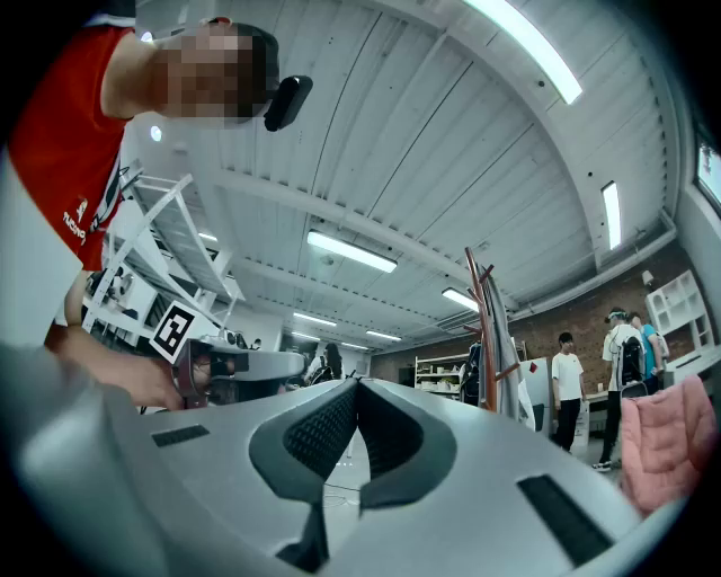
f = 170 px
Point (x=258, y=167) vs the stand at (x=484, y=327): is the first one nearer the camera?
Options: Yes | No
No

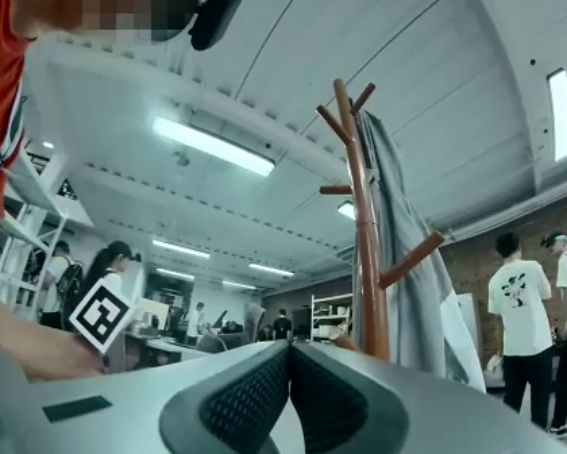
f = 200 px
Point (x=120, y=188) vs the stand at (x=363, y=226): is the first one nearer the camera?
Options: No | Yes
No

